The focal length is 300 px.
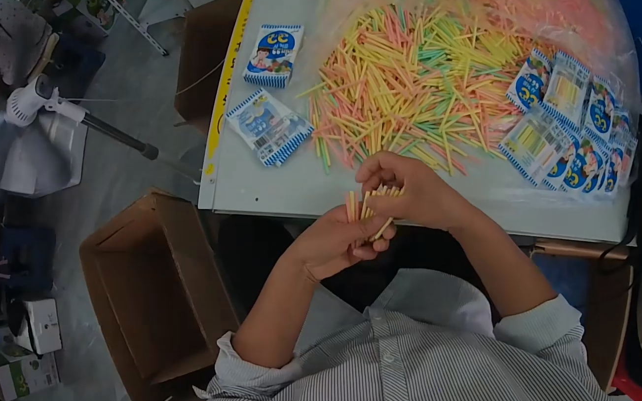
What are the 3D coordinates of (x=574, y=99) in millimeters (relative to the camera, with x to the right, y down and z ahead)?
(375, -165, 315)

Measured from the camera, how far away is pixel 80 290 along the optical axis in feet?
3.679

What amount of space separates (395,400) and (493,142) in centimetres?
35.0

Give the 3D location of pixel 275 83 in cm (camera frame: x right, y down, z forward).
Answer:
(-6.4, -16.8, 40.6)

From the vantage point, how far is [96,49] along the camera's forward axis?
1.277 meters

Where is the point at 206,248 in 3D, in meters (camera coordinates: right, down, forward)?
(-0.293, 0.118, 0.726)

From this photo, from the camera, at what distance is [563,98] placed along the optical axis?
0.320 metres

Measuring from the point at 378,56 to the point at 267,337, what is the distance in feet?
1.265

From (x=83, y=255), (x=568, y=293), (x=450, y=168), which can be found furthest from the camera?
(x=83, y=255)

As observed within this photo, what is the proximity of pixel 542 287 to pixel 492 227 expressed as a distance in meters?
0.102

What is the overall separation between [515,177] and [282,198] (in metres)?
0.329

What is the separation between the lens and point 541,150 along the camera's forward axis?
13.59 inches

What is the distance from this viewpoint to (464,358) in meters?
0.252

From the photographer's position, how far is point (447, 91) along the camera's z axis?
1.236 ft

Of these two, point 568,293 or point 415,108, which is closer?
point 415,108

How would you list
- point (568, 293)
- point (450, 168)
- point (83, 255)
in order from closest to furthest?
point (450, 168) → point (568, 293) → point (83, 255)

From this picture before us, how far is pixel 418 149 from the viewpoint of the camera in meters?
0.384

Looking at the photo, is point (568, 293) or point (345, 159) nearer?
point (345, 159)

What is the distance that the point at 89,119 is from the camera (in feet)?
1.633

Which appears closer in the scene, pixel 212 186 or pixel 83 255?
pixel 212 186

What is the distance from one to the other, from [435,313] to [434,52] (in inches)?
15.80

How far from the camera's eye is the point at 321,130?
1.299ft

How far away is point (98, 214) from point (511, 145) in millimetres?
1576
